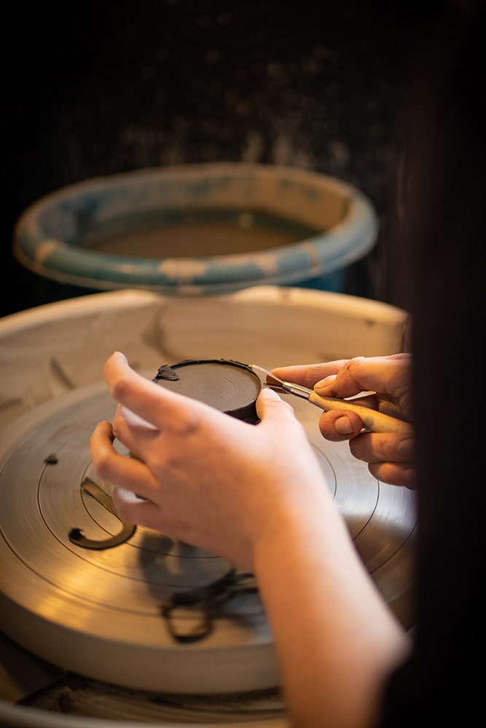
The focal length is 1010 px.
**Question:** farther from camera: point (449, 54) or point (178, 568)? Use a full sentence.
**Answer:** Checking point (449, 54) against point (178, 568), the farther from the camera turns out to be point (178, 568).

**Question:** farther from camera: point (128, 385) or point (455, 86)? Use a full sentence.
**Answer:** Checking point (128, 385) against point (455, 86), the farther from the camera turns out to be point (128, 385).

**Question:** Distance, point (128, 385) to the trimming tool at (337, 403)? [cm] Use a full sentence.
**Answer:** In the real scene, point (128, 385) and the trimming tool at (337, 403) are separated by 16.4 centimetres, point to point.

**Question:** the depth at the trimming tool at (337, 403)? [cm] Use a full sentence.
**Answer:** The distance from the camera to the trimming tool at (337, 403) comes out to 71.3 centimetres.

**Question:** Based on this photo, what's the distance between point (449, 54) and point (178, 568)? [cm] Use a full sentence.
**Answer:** The Euclidean distance from point (449, 54) to point (178, 568) measures 38.1 centimetres.

